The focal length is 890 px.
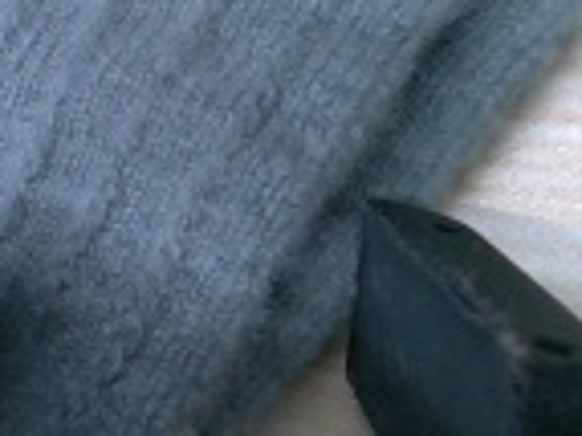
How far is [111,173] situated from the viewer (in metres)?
0.114

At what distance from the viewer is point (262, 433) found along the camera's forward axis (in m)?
0.114

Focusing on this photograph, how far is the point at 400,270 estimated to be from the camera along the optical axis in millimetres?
85

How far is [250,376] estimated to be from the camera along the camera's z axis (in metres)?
0.111

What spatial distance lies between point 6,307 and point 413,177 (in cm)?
5.4

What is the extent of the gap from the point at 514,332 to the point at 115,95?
6.5 centimetres

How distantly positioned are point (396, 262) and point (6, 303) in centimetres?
5.1

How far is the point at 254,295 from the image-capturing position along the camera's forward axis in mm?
108

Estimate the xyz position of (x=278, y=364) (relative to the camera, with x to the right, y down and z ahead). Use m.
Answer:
(-0.002, 0.018, 0.112)

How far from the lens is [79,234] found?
0.112 meters

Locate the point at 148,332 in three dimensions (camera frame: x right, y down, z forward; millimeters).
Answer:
(-17, 14, 107)

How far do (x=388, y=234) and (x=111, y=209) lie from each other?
41 mm

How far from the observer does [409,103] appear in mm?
118

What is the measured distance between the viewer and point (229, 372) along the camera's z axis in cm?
10.8

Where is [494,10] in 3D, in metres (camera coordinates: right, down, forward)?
(0.024, -0.026, 0.119)

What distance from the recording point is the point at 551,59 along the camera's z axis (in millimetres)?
119

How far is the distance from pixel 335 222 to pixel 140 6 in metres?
0.039
